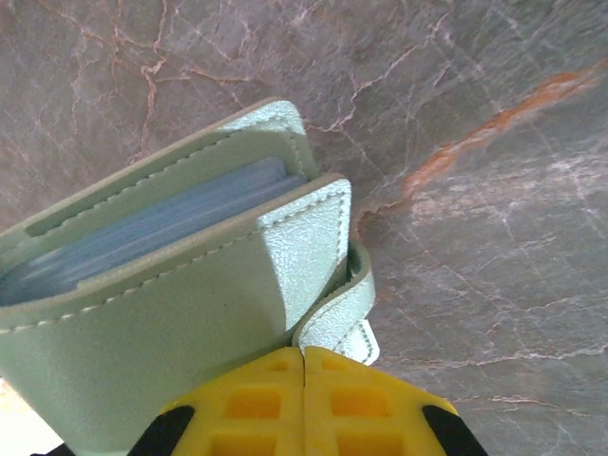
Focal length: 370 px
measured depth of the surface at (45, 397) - 7 cm
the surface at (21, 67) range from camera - 17 cm
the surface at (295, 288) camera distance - 9 cm
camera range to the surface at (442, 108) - 10 cm
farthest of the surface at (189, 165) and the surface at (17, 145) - The surface at (17, 145)
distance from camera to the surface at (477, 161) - 10 cm
